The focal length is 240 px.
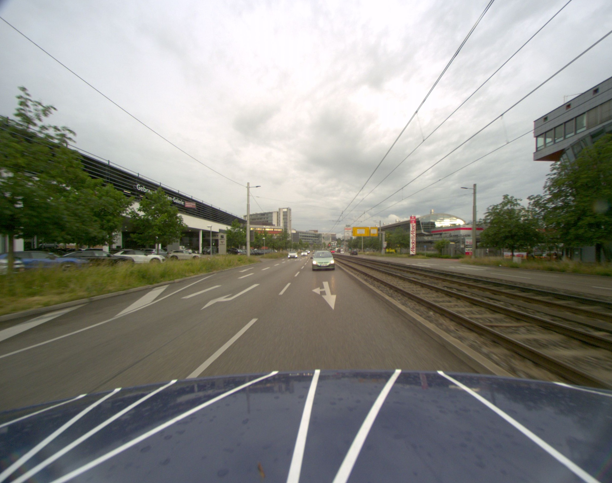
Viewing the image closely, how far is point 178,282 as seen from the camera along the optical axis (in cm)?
1389

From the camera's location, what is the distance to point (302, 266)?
2480 centimetres

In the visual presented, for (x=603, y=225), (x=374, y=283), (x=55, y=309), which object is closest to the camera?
(x=55, y=309)

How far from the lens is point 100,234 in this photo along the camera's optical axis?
36.4 ft

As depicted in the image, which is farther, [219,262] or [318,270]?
[219,262]

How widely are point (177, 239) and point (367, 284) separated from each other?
27528mm

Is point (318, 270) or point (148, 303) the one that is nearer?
point (148, 303)

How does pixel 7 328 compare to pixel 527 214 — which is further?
pixel 527 214

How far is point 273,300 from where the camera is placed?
8.11 meters

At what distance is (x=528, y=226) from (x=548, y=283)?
15.7 meters

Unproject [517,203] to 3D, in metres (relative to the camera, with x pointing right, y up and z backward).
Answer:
(24.24, 4.34, -26.21)

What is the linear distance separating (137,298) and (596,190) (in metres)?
30.1

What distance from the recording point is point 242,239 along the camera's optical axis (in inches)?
2315

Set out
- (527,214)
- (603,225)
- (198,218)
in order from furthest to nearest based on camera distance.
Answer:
(198,218) > (527,214) > (603,225)

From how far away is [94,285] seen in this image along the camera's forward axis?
33.2 feet

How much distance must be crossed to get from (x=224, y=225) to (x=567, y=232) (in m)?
71.0

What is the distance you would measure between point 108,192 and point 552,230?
36.5 m

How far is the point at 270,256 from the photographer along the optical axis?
165ft

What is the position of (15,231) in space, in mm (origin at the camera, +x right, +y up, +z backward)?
(-10229, 332, -9028)

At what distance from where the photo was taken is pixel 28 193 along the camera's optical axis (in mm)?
7744

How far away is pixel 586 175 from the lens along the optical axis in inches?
683

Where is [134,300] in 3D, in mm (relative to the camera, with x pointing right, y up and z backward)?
(-6417, -2252, -9276)

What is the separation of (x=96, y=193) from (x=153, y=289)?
43.2ft
